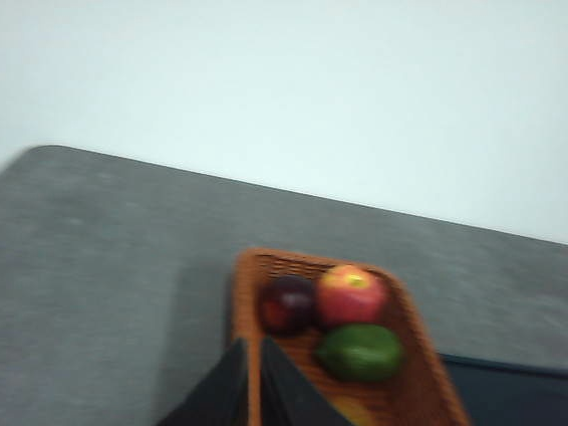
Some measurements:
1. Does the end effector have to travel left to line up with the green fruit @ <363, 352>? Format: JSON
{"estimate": false}
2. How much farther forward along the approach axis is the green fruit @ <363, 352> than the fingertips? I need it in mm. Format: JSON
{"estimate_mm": 256}
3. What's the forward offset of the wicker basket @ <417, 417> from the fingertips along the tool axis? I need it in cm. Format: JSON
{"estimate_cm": 22.0}
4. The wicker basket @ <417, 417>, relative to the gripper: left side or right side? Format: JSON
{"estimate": "right"}
